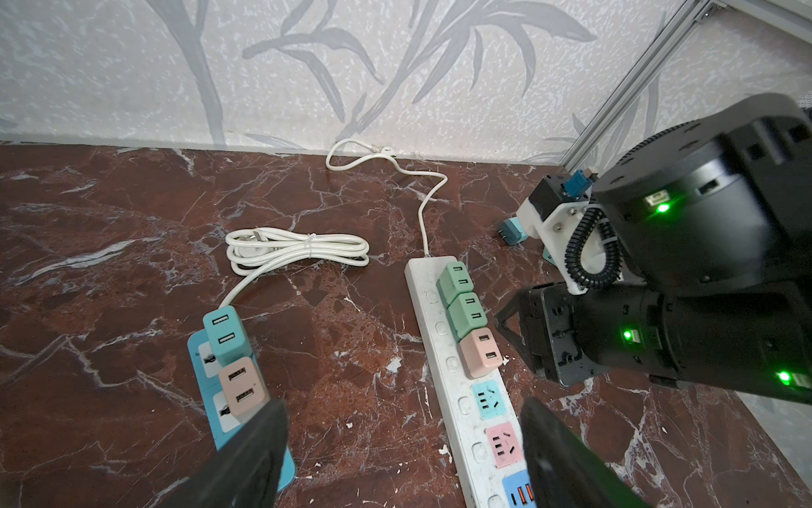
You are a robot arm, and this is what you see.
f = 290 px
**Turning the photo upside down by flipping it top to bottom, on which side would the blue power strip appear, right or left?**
Left.

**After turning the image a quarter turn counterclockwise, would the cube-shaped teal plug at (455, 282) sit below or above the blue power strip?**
Above.

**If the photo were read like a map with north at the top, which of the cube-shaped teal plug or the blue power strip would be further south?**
The blue power strip.

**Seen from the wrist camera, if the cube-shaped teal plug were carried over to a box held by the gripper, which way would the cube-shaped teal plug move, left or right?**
Left.

